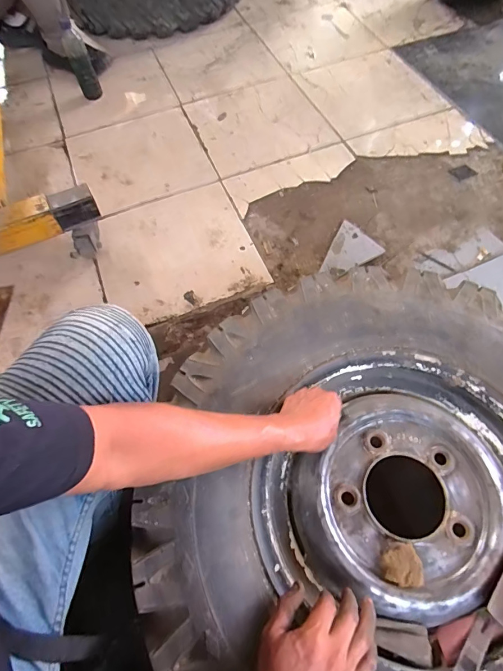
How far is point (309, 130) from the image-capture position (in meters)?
1.194

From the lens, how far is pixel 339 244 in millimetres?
986

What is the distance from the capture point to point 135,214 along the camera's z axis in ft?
3.560

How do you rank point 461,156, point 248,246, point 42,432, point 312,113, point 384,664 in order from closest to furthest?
point 42,432, point 384,664, point 248,246, point 461,156, point 312,113

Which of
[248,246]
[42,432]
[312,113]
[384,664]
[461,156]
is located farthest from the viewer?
[312,113]

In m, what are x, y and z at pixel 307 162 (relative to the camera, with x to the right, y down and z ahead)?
(0.166, -0.515, 1.141)

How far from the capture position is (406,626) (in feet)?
1.608

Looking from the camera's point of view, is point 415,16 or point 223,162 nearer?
point 223,162

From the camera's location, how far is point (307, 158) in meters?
1.145

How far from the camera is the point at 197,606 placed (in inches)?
18.16

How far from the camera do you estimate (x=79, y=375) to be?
369mm

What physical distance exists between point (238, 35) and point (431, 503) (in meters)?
1.744

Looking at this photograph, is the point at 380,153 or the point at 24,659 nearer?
the point at 24,659

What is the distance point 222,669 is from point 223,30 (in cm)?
192.9

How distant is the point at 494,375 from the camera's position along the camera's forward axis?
24.36 inches

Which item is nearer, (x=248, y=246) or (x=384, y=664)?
(x=384, y=664)

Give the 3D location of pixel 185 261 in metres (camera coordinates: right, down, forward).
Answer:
(-0.170, -0.192, 0.991)

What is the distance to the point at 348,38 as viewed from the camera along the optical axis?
58.67 inches

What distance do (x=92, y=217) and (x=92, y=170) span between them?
0.337m

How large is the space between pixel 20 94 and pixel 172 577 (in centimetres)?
166.7

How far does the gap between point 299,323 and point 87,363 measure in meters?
0.357

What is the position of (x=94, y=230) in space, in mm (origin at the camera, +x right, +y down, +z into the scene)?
(-399, -266, 975)

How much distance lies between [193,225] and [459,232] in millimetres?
700
